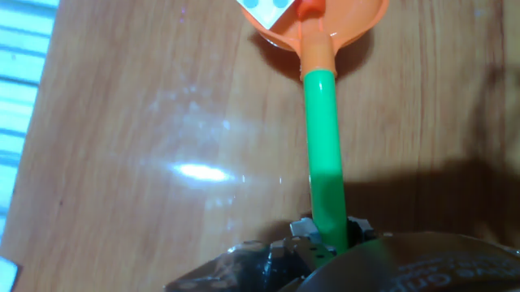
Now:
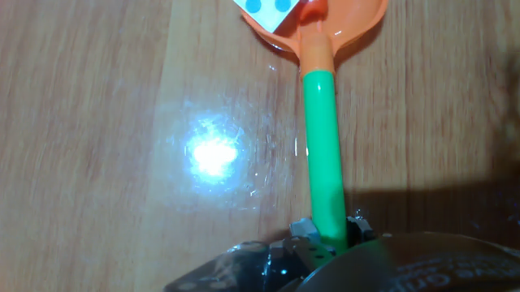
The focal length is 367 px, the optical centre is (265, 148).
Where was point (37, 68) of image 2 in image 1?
[105, 161]
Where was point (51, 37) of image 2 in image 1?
[119, 135]
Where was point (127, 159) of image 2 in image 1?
[179, 246]
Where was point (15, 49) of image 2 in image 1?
[85, 143]
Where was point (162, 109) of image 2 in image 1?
[211, 205]
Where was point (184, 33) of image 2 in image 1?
[234, 140]
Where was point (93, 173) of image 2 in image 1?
[149, 256]
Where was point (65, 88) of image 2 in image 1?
[129, 181]
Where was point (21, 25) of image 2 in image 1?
[92, 122]
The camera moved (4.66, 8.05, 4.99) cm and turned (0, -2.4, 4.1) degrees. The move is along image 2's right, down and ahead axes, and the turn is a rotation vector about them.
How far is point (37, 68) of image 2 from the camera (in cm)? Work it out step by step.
Match in image 1: (105, 161)
Lens distortion: small
Corrected for the turn = (105, 161) rotated by (0, 2.4, -4.1) degrees = (124, 171)
Shift in y = 171 - 68 = 103 px
Pixels from centre = 171 - 148 = 23 px
Depth = (focal length · move down - pixels from centre · move ahead) / shift = (367 · 8.05 - 23 · 4.99) / 103 = (2954.35 - 114.77) / 103 = 2839.58 / 103 = 27.6 cm
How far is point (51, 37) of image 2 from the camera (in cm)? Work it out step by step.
Match in image 1: (119, 135)
Lens distortion: small
Corrected for the turn = (119, 135) rotated by (0, 2.4, -4.1) degrees = (136, 145)
Shift in y = 145 - 37 = 108 px
Pixels from centre = 145 - 148 = -3 px
Depth = (focal length · move down - pixels from centre · move ahead) / shift = (367 · 8.05 - (-3) · 4.99) / 108 = (2954.35 - (-14.97)) / 108 = 2969.32 / 108 = 27.5 cm
